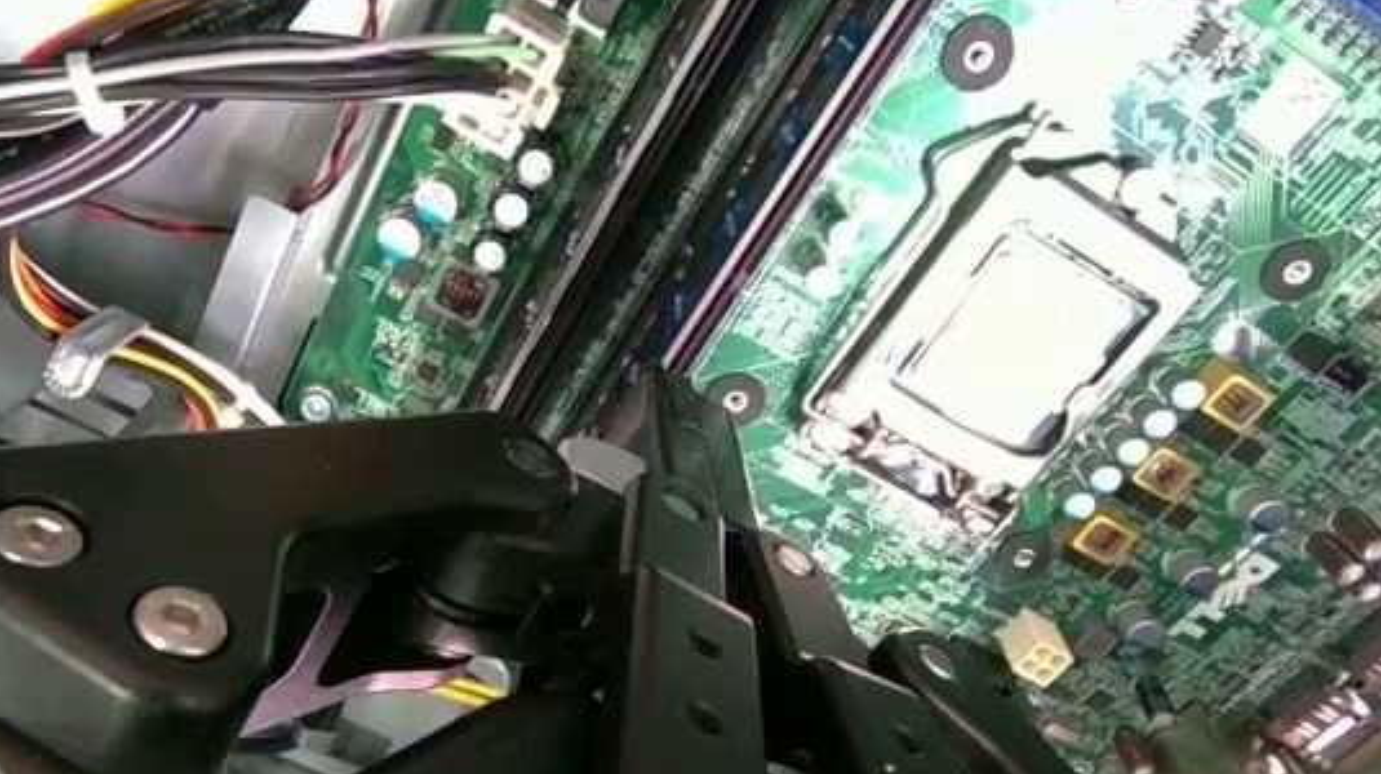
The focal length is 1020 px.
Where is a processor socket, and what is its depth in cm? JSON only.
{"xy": [1026, 292], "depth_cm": 18.8}
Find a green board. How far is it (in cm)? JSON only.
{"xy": [1273, 150], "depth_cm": 17.8}
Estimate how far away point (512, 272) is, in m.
0.19
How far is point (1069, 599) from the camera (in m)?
0.23
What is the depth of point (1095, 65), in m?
0.17
